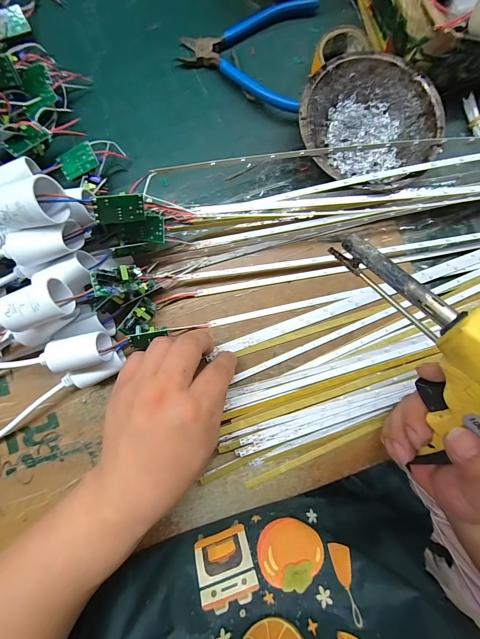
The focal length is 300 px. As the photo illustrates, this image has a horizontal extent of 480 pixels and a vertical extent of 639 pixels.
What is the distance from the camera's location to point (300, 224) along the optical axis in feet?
0.93

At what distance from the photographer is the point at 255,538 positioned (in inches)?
9.62

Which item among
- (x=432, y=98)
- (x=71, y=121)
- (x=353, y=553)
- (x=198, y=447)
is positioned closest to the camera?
(x=198, y=447)

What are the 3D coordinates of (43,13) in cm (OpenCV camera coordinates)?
(-20.2, -31.4, 30.9)

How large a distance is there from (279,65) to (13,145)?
266mm

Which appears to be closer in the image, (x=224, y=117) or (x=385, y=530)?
(x=385, y=530)

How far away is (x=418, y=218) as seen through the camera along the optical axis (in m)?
0.30

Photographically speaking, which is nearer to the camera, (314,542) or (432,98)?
(314,542)

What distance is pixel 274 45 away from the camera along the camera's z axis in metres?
0.31

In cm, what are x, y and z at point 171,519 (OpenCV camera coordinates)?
(-6.3, 18.3, 27.6)

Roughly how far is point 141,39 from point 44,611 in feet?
1.59

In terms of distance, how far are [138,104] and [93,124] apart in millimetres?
50

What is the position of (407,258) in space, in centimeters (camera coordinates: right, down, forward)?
(16.3, -6.0, 29.4)

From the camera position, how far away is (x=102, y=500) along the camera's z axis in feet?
0.66

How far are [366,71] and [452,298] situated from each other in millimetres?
226

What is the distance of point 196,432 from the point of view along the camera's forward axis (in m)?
0.20

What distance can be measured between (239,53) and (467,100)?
235 mm

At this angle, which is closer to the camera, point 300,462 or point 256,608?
point 256,608

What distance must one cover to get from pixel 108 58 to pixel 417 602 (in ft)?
1.75

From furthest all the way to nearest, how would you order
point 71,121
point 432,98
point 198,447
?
point 71,121 > point 432,98 > point 198,447

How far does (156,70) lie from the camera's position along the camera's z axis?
1.011 feet

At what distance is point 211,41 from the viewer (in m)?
0.30

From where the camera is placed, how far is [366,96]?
0.974 ft
